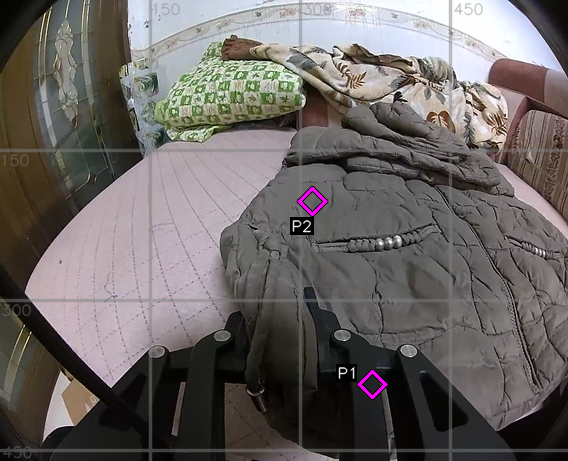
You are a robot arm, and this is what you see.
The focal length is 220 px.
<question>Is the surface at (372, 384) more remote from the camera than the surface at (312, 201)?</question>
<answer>no</answer>
